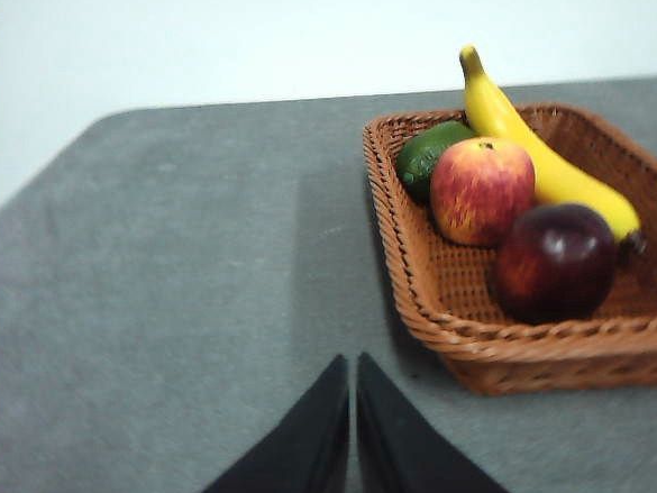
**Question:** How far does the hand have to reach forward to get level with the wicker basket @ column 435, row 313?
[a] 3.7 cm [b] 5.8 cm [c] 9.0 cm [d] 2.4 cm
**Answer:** c

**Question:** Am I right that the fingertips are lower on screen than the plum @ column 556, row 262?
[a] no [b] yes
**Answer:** b

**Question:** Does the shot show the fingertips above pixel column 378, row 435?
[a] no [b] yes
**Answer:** b

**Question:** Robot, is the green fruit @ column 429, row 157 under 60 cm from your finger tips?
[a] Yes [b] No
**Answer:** a

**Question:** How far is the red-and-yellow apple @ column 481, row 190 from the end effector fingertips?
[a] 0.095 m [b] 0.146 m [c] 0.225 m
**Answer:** c

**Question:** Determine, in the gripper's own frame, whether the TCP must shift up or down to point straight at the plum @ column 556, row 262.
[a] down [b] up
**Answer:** a

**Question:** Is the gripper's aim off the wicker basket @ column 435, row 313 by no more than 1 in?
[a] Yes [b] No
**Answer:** b

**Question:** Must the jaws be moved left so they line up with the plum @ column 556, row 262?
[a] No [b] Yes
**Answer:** a

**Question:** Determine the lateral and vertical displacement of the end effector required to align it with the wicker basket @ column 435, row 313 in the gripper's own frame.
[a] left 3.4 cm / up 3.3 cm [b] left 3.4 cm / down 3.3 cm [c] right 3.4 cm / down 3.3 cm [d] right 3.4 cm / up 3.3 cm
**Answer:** c

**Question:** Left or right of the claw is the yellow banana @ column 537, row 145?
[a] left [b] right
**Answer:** b

